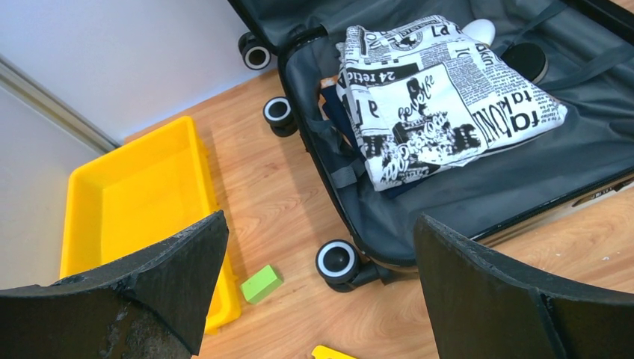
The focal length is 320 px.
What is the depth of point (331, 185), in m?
0.37
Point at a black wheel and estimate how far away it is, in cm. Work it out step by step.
Pixel: (337, 262)
Endpoints: (327, 242), (347, 281)
Apparent size = sqrt((347 - 327)^2 + (281 - 242)^2) = 44 px
Real size ≈ 5.4 cm
Depth = focal length * real size / apparent size = 320 * 5.4 / 44 = 39.3 cm
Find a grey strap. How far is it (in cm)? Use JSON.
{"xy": [617, 55], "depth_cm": 38.3}
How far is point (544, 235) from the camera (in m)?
0.39
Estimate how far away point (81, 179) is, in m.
0.57
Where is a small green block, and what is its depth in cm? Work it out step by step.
Pixel: (262, 283)
Endpoints: (245, 297), (276, 273)
Apparent size = sqrt((276 - 245)^2 + (297 - 273)^2) = 39 px
Real size ≈ 5.1 cm
Depth = focal length * real size / apparent size = 320 * 5.1 / 39 = 41.8 cm
